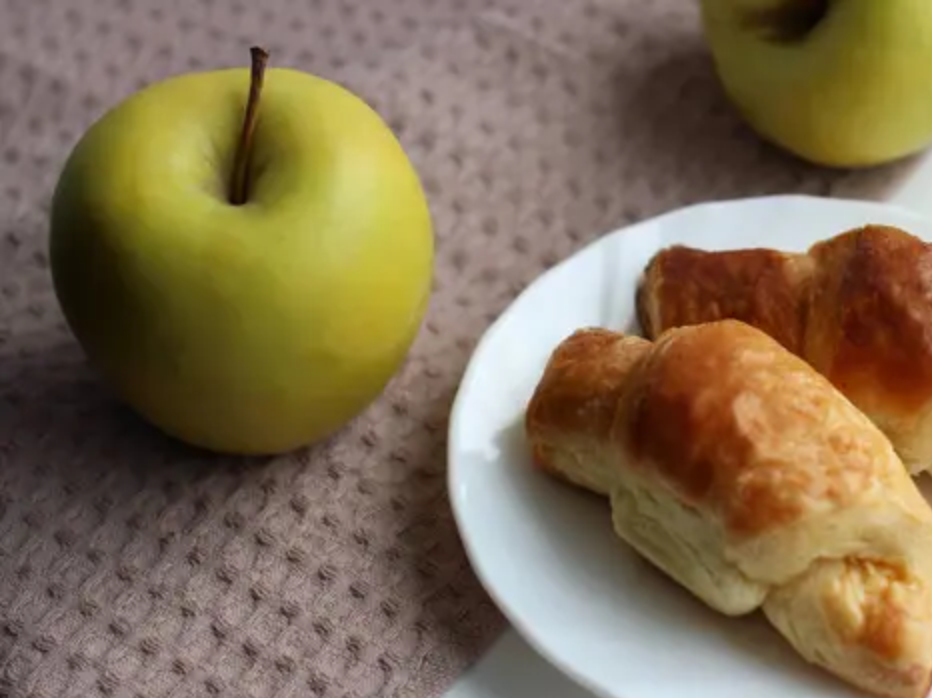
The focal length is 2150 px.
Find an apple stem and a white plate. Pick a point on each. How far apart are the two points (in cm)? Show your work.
Apple stem: pixel (249, 129), depth ~ 44.0 cm
White plate: pixel (743, 665), depth ~ 42.2 cm
Difference in the image plane ~ 14.7 cm
Depth difference = 44.0 - 42.2 = 1.8 cm
Straight-line distance = sqrt(difference in the image plane**2 + depth difference**2) = sqrt(14.7**2 + 1.8**2) = 14.8 cm
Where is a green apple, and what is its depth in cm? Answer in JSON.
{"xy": [235, 263], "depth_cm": 42.9}
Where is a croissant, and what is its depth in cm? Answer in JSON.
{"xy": [913, 359], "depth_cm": 43.5}
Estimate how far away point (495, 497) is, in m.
0.447
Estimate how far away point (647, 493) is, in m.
0.426
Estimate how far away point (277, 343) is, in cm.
43.7
